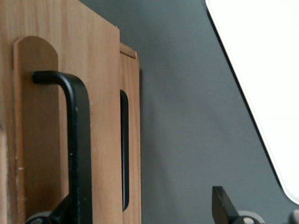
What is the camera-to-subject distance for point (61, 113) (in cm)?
17.1

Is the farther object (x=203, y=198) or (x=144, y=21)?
(x=144, y=21)

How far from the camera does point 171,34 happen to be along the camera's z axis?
38.0cm

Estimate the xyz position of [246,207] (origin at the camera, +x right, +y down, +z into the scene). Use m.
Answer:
(0.163, 0.161, 0.342)

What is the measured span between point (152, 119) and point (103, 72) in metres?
0.190

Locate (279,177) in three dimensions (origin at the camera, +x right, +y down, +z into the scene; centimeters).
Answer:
(20.4, 10.3, 32.0)

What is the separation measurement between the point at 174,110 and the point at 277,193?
216 millimetres

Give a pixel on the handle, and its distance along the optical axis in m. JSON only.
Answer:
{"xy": [79, 150], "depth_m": 0.127}

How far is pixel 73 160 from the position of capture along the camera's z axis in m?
0.125

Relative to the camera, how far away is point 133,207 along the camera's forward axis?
364 mm

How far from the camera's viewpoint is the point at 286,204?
1.048 feet

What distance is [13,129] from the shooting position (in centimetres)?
13.5

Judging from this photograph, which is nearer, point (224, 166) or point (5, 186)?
point (5, 186)

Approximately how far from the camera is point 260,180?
33.3cm

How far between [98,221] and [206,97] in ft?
0.829

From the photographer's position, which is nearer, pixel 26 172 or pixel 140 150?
pixel 26 172

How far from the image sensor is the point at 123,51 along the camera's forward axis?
35.4cm

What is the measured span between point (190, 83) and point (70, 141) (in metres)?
0.279
